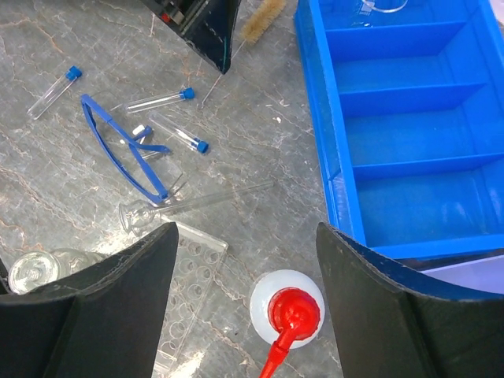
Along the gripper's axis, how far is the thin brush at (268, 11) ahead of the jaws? 364 millimeters.
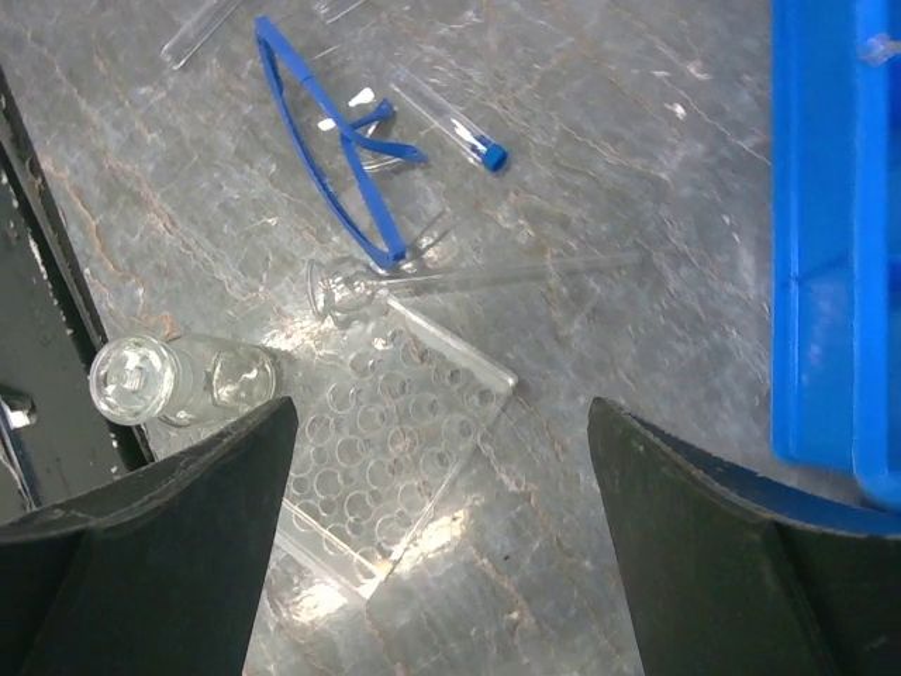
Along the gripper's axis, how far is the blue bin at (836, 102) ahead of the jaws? 126 millimeters.
